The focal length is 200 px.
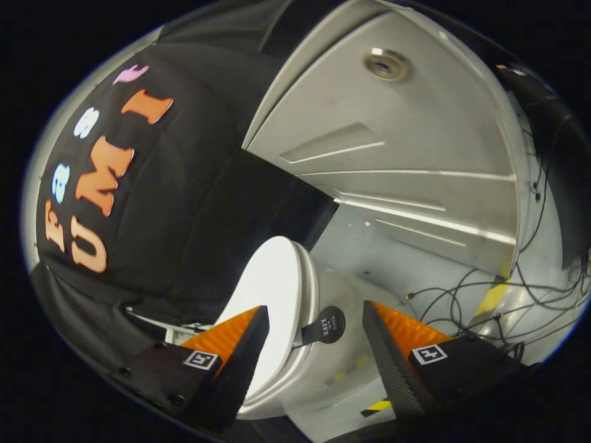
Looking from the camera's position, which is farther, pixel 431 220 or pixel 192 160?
pixel 192 160

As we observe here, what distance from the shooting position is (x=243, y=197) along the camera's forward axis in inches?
42.90

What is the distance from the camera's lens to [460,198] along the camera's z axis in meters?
0.136

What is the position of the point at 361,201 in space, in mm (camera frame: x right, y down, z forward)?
(127, -45, 374)

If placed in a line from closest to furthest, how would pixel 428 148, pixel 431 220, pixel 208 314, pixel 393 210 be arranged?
pixel 428 148 < pixel 431 220 < pixel 393 210 < pixel 208 314

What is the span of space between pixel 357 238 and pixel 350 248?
2.13 inches

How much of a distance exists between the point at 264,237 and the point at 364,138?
1131 mm

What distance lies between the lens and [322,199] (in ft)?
4.158

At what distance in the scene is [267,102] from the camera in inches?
6.86

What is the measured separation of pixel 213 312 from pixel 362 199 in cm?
155.0

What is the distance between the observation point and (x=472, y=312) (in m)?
0.269

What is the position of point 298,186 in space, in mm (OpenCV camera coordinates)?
(14, -237, 1181)

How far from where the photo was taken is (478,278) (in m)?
0.301

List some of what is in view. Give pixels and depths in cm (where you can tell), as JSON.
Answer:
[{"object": "round black tag", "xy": [325, 325]}, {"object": "white toilet", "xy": [339, 368]}, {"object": "round fitting", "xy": [385, 64]}, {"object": "grey floor", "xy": [370, 251], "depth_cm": 66.1}, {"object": "grey metal panel", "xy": [407, 142], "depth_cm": 11.9}]

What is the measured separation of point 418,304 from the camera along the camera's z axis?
0.411m

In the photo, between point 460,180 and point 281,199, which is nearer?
point 460,180

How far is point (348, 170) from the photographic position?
0.249 metres

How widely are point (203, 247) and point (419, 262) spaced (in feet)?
3.603
